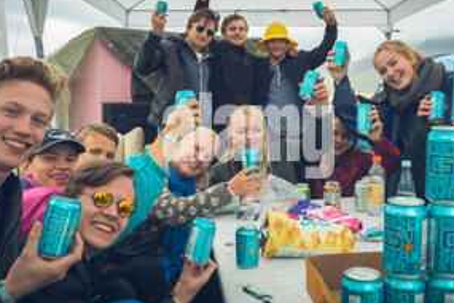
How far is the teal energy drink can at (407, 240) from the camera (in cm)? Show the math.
Edges: (405, 196), (403, 275)
Real span ≈ 14.6 cm
Span in the image = sqrt((405 - 403)^2 + (275 - 196)^2) = 79 px
Focal length ≈ 390 px
Distance from the camera = focal length * real span / span in the image = 390 * 14.6 / 79 = 72.1 cm
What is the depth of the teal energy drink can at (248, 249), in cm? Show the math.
Edges: (247, 225), (247, 268)
Real span ≈ 13.2 cm
Span in the image = 268 - 225 = 43 px
Distance from the camera = focal length * real span / span in the image = 390 * 13.2 / 43 = 119.7 cm
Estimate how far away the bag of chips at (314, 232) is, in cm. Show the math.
Edges: (267, 233), (355, 242)
Real span ≈ 28.0 cm
Span in the image = sqrt((355 - 267)^2 + (242 - 233)^2) = 88 px
Distance from the camera = focal length * real span / span in the image = 390 * 28.0 / 88 = 124.1 cm
